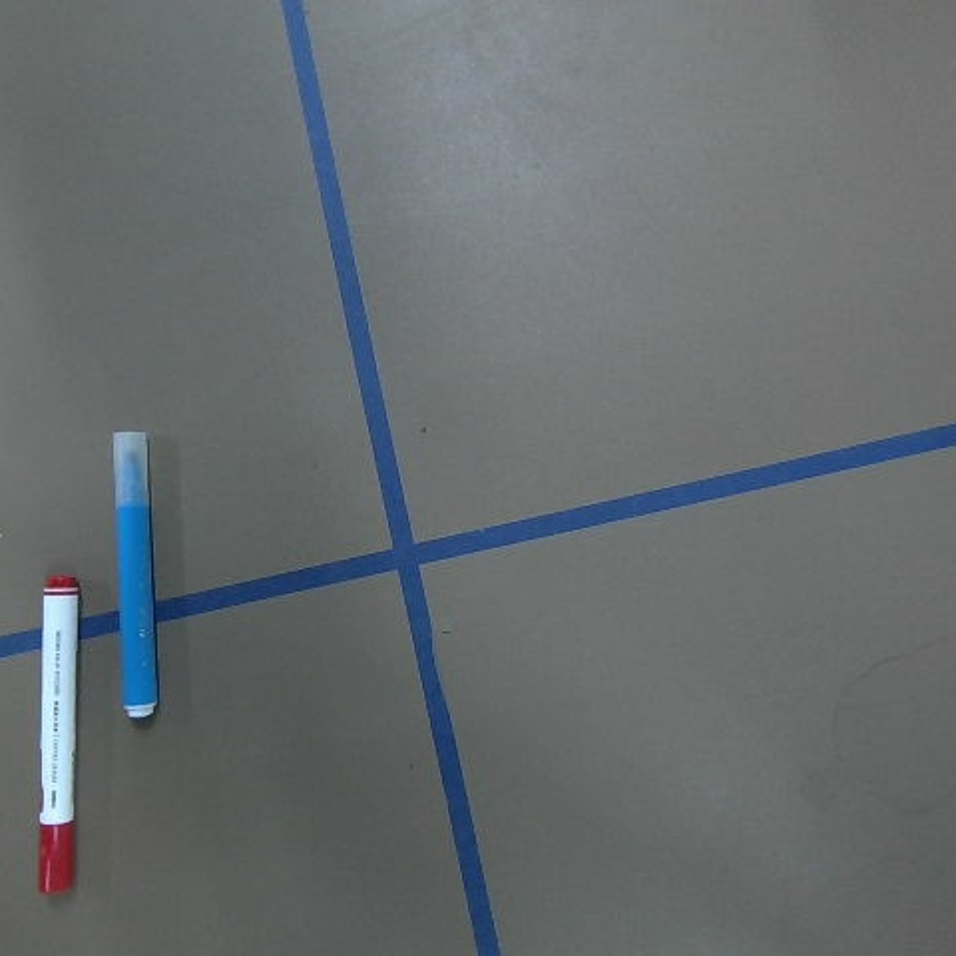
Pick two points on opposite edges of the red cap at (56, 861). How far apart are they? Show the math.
True span ≈ 3.0 cm
Opposite edges: (56, 825), (56, 891)
Apparent span = 891 − 825 = 66 px
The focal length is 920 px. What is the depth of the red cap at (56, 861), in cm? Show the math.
Distance from the camera = focal length × true span / apparent span = 920 × 3.0 / 66 = 41.8 cm
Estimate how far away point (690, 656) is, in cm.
42.1
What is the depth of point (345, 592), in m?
0.432
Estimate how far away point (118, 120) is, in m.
0.455
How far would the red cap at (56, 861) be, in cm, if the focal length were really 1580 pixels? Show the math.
Distance from the camera = focal length × true span / apparent span = 1580 × 3.0 / 66 = 71.8 cm
